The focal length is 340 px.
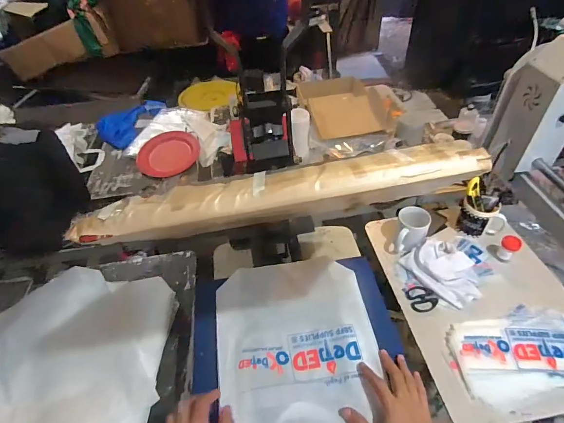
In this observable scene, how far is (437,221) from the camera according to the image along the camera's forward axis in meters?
0.987

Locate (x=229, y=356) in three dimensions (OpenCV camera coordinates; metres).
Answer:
(-0.094, 0.261, 0.617)

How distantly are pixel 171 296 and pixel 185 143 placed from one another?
0.669 m

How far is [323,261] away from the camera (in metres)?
0.732

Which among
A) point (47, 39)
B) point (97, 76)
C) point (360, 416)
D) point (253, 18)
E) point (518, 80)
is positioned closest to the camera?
point (360, 416)

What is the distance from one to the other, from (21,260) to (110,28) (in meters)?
1.699

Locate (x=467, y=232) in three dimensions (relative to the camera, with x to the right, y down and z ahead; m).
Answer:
(0.506, 0.058, 0.937)

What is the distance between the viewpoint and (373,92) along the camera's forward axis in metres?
1.326

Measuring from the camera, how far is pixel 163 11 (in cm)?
212.1

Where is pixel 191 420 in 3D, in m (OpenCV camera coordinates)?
(-0.126, 0.290, 0.476)

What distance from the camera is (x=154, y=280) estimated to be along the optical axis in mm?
837

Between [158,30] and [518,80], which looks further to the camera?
[158,30]

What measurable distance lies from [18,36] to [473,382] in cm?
257.7

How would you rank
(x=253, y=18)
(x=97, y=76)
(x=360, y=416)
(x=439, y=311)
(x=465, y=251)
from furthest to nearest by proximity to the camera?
(x=253, y=18), (x=97, y=76), (x=465, y=251), (x=439, y=311), (x=360, y=416)

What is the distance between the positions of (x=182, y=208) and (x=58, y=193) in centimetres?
91.1

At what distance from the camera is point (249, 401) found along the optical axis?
568mm

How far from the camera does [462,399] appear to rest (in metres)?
0.678

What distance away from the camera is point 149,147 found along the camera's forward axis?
4.209ft

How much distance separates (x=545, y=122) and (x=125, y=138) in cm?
149.6

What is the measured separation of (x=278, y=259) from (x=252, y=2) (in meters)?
2.075

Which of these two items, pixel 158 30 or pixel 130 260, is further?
pixel 158 30

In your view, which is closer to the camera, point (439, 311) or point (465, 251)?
point (439, 311)

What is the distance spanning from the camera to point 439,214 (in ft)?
3.309
